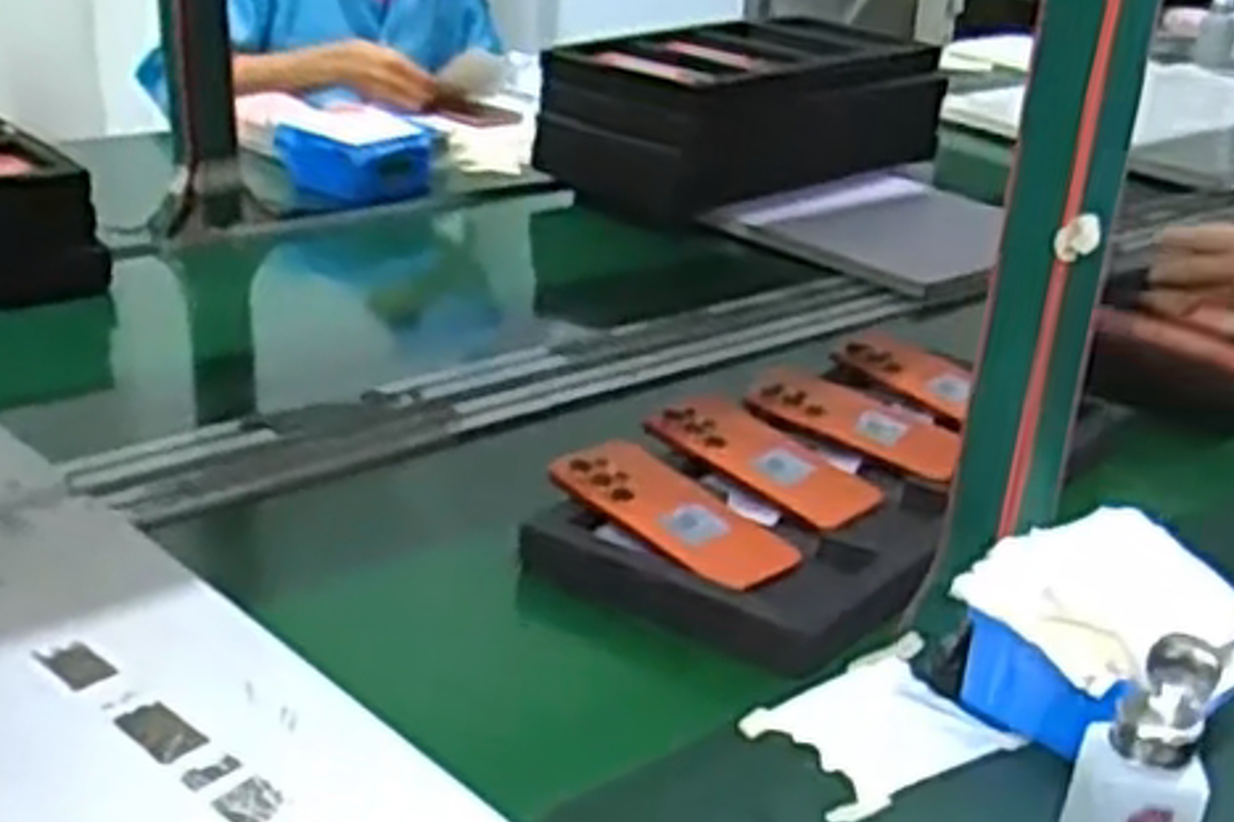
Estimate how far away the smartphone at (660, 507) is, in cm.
105.2
